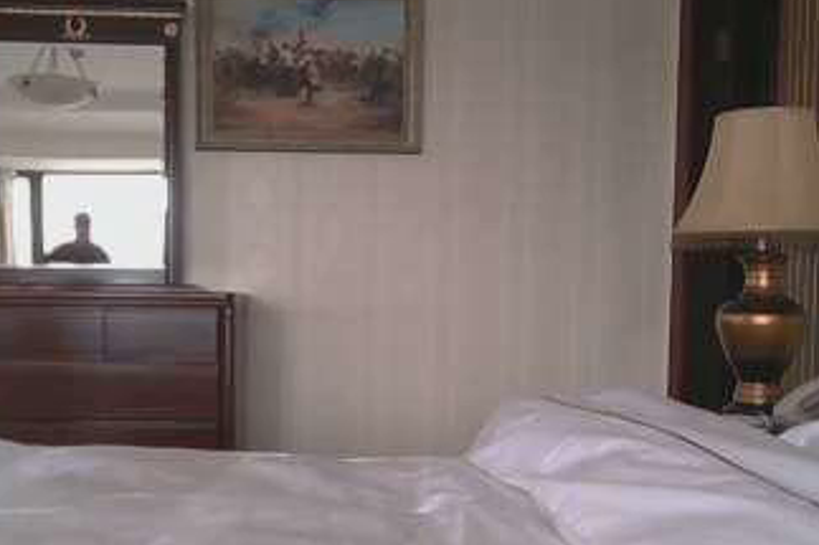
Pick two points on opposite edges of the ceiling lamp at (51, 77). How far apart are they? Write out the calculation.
Physical span ≈ 25.6 cm
Edges: (11, 77), (87, 77)
Apparent span = 87 - 11 = 76 px
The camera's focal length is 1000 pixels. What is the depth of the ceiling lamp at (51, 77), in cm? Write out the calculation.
Depth = focal length × physical span / apparent span = 1000 × 25.6 / 76 = 336.8 cm
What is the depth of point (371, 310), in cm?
357.6
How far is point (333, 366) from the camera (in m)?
3.580
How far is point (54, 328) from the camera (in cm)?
301.8
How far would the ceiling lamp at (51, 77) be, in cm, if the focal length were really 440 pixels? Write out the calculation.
Depth = focal length × physical span / apparent span = 440 × 25.6 / 76 = 148.2 cm
